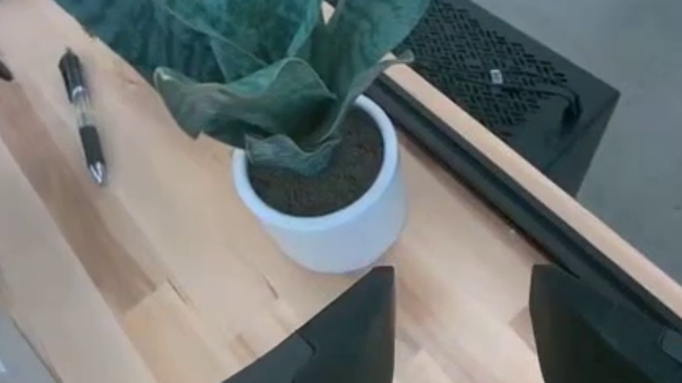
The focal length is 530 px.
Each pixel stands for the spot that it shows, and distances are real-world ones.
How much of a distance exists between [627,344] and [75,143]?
17.91 inches

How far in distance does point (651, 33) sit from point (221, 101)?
1673 mm

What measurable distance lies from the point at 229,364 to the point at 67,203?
0.602 ft

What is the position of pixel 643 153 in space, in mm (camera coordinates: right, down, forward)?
(791, -101, 1286)

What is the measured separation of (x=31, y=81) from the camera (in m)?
0.486

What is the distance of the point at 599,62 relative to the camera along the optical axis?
1.456 meters

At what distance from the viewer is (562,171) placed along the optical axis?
72.4 cm

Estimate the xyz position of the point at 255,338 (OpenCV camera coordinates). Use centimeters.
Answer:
(-5.2, 9.2, 34.1)

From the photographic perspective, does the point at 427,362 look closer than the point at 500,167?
Yes

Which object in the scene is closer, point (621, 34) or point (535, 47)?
point (535, 47)

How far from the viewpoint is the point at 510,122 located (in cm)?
68.7

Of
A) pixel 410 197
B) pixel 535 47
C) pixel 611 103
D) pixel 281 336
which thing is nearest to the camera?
pixel 281 336

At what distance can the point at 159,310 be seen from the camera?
362mm

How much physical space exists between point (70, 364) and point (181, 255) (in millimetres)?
92

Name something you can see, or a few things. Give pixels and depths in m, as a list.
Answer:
- potted plant [297,109]: 0.223 m

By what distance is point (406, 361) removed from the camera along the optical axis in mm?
316

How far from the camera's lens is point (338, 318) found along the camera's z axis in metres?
0.080

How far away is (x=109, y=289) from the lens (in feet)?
1.234
